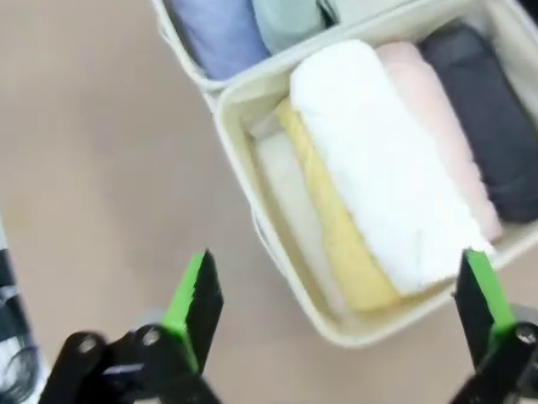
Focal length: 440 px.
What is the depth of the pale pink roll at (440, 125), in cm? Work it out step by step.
Physical size ≈ 20.6 cm
Endpoints: (393, 43), (501, 229)
Size in pixels = √((501 − 393)² + (229 − 43)²) = 215 px
Depth = focal length × physical size ÷ size in pixels = 440 × 20.6 ÷ 215 = 42.2 cm
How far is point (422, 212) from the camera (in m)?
0.31
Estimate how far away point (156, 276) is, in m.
0.43
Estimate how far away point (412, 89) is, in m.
0.40
